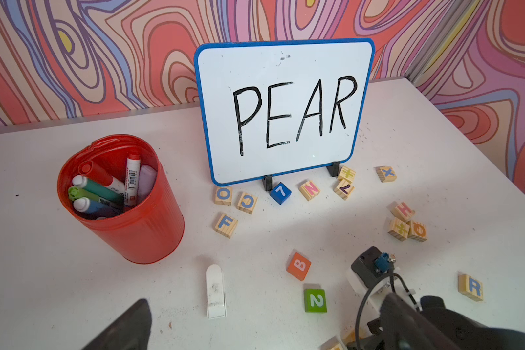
In its own frame, the gripper should go toward the whiteboard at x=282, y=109 by 4 cm right and 3 cm up.
The gripper's remaining advance to be level with the whiteboard is 33 cm.
